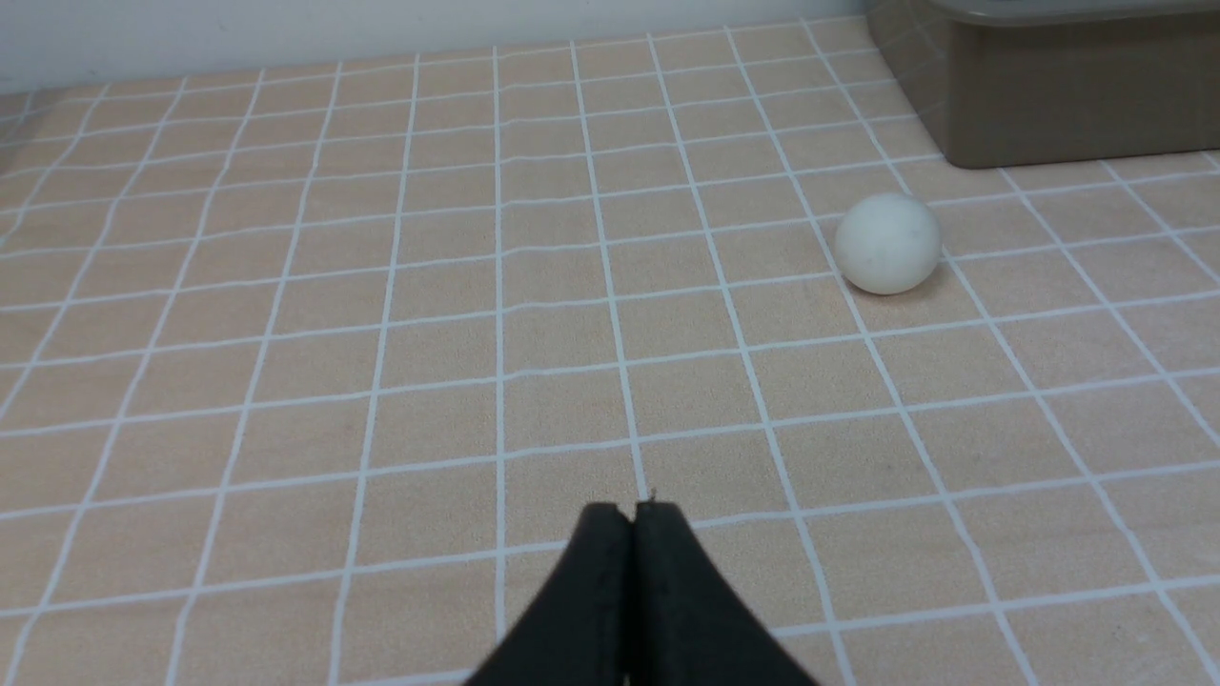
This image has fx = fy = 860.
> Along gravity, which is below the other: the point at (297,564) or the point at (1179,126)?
The one that's lower is the point at (297,564).
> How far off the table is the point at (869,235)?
Measured up from the table, the point at (869,235) is at 3.2 centimetres.
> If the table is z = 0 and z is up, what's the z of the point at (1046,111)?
Relative to the table, the height of the point at (1046,111) is 3.8 centimetres.
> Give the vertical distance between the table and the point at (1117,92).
Relative to the table, the height of the point at (1117,92) is 4.7 centimetres.
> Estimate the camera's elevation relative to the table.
The camera is 23.2 centimetres above the table.
